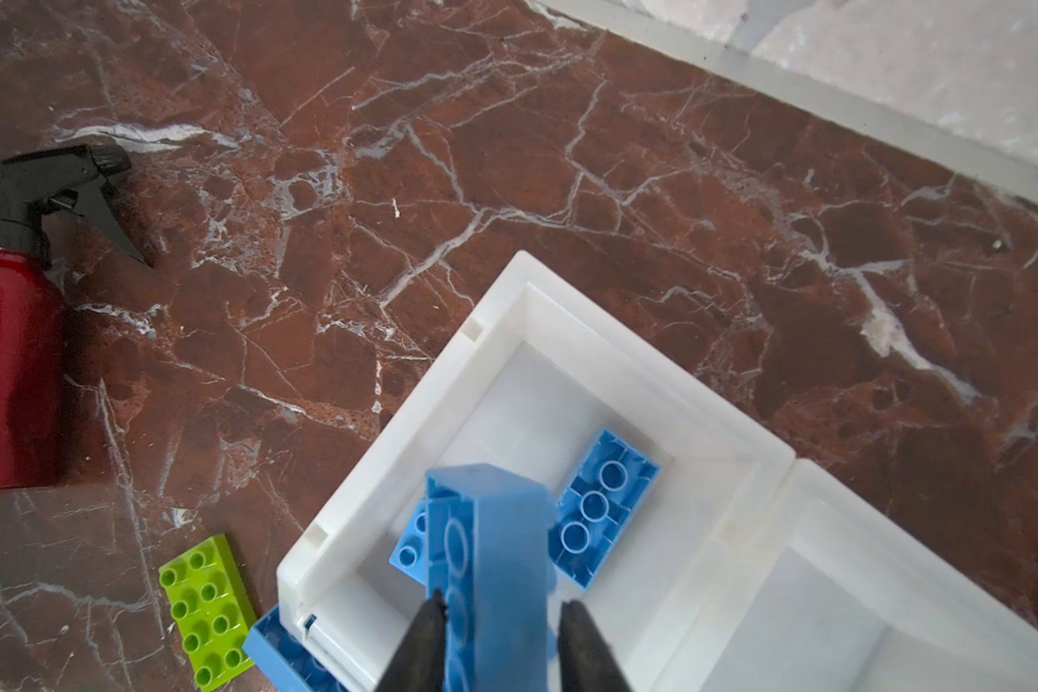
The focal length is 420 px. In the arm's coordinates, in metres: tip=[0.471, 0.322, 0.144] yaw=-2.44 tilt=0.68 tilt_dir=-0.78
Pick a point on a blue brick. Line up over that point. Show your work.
Blue brick: pixel (489, 511)
Spot straight below the gripper: (491, 619)
Gap right in the picture ≈ 0.001 m
Gap up in the picture ≈ 0.023 m
Picture right, in the arm's axes = (cos(yaw), sin(yaw)) = (cos(-2.44), sin(-2.44)) = (-0.764, -0.645)
Picture up, in the arm's axes = (-sin(yaw), cos(yaw)) = (0.645, -0.764)
Move = gap right × picture right + gap up × picture up = 0.001 × (-0.764, -0.645) + 0.023 × (0.645, -0.764) = (0.014, -0.018) m
Goal = tip + move = (0.471, 0.322) + (0.014, -0.018) = (0.485, 0.304) m
Length of the move = √(0.014² + (-0.018)²) = 0.023 m
Already lined up (within 0.02 m)? 0.023 ≥ 0.02, so no
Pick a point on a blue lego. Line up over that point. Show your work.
Blue lego: pixel (610, 482)
Spot straight below the gripper: (491, 619)
Gap right in the picture ≈ 0.048 m
Gap up in the picture ≈ 0.025 m
Picture right, in the arm's axes = (cos(yaw), sin(yaw)) = (cos(-2.44), sin(-2.44)) = (-0.764, -0.645)
Picture up, in the arm's axes = (-sin(yaw), cos(yaw)) = (0.645, -0.764)
Move = gap right × picture right + gap up × picture up = 0.048 × (-0.764, -0.645) + 0.025 × (0.645, -0.764) = (-0.021, -0.050) m
Goal = tip + move = (0.471, 0.322) + (-0.021, -0.050) = (0.450, 0.272) m
Length of the move = √((-0.021)² + (-0.050)²) = 0.054 m
Already lined up (within 0.02 m)? 0.054 ≥ 0.02, so no
